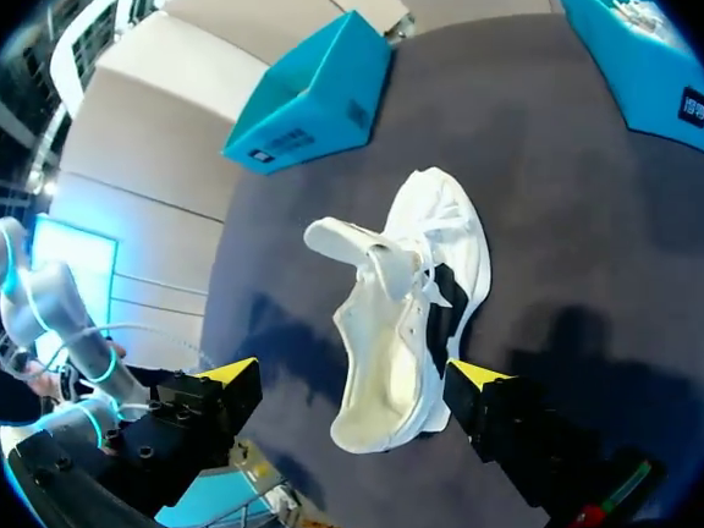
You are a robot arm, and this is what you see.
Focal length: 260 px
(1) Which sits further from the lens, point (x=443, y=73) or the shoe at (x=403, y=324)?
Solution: Point (x=443, y=73)
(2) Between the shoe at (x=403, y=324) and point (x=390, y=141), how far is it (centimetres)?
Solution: About 31.1 cm
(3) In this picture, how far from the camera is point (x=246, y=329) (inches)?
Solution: About 21.2 in
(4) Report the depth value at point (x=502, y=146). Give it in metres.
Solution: About 0.249 m
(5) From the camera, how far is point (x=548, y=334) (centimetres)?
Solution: About 18.4 cm
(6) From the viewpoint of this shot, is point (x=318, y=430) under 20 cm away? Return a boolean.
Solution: False
